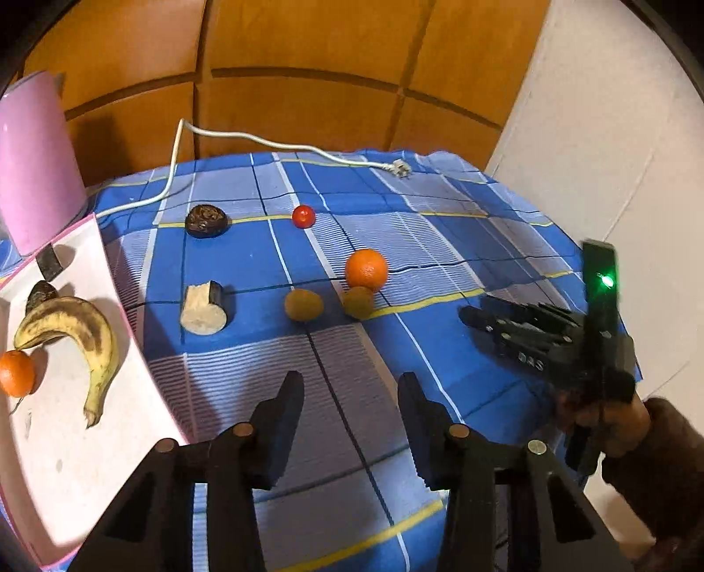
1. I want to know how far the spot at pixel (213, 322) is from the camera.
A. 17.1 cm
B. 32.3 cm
A
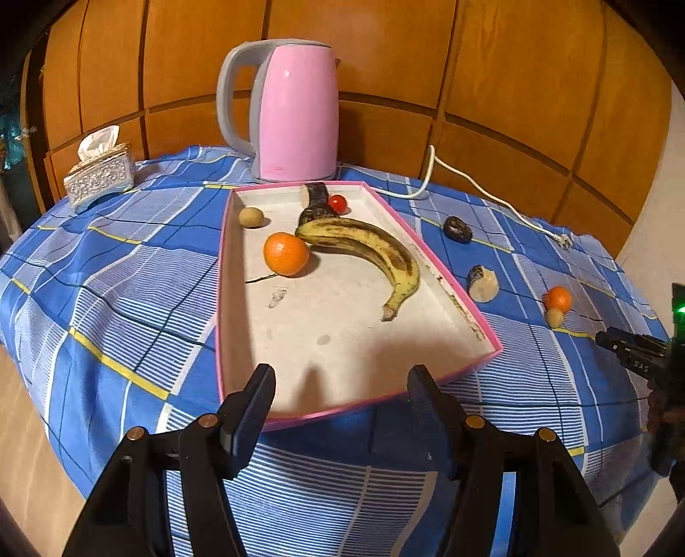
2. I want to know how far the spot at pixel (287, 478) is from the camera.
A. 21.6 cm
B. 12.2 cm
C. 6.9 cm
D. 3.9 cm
B
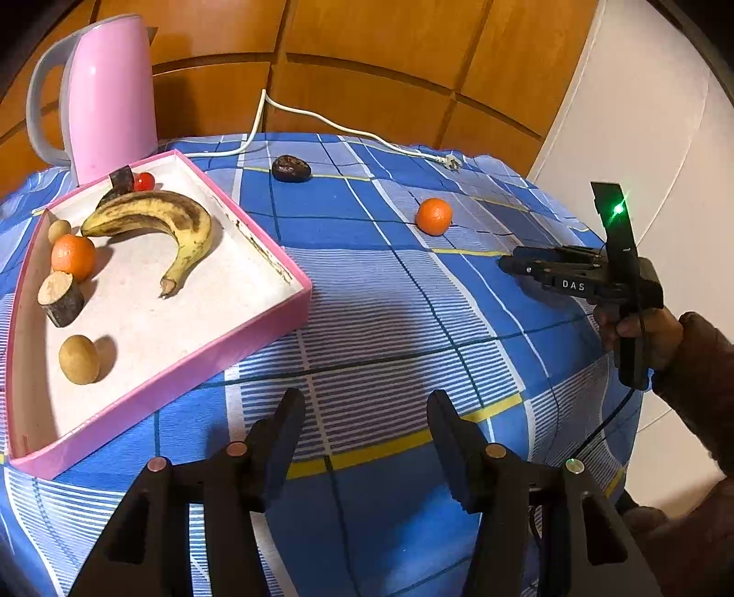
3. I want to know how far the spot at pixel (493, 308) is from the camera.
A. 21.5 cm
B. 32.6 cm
A
